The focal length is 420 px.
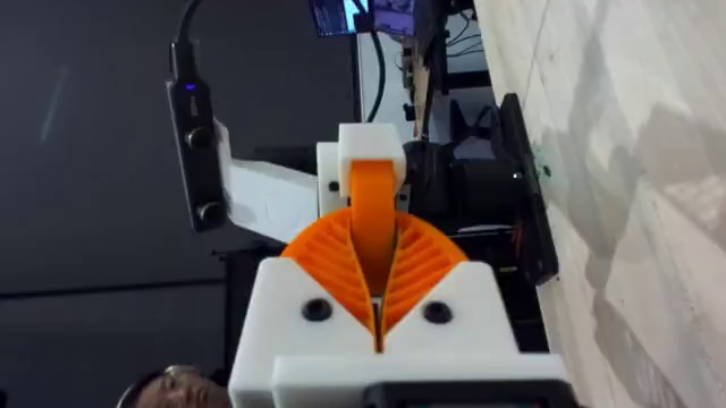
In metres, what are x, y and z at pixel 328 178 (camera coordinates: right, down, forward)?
(-0.026, -0.013, 0.269)

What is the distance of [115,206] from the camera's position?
8.154 ft

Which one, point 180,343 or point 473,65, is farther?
point 473,65

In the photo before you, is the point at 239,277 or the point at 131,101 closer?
the point at 239,277

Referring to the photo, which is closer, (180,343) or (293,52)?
(180,343)

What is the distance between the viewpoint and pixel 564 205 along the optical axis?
0.356m

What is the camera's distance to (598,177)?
29.8 cm

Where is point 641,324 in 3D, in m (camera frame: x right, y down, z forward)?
(0.172, 0.080, 0.260)

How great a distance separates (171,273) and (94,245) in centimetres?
51.8

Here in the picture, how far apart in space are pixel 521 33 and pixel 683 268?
0.979 feet

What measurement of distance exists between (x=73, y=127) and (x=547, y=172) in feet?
10.202

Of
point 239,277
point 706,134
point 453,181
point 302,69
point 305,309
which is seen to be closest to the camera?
point 305,309

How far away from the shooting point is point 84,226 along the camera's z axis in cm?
245.3

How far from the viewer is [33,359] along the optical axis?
2.210 metres

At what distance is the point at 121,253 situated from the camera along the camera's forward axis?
238.6cm

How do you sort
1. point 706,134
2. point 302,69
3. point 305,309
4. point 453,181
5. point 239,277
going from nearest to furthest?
point 305,309, point 706,134, point 453,181, point 239,277, point 302,69

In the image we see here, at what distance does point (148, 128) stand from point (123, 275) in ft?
3.091

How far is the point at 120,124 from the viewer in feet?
8.757

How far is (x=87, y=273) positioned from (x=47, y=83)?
139.3 centimetres

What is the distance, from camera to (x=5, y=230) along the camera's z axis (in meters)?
2.456

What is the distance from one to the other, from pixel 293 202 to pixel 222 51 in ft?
8.980

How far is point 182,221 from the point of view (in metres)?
2.435

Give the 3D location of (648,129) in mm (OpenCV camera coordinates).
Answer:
(163, -40, 241)
